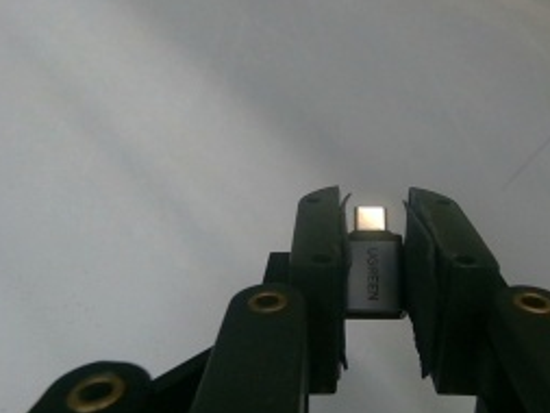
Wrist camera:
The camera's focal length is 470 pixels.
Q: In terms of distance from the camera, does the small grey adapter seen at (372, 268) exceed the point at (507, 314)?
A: yes
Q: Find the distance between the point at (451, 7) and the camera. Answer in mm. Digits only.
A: 207
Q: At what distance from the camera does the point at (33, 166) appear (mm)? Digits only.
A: 185
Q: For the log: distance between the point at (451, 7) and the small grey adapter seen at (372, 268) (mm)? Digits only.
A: 166
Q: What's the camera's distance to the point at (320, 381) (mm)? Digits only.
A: 77
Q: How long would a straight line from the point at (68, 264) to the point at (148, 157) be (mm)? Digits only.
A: 46
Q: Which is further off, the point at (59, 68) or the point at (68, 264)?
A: point at (59, 68)
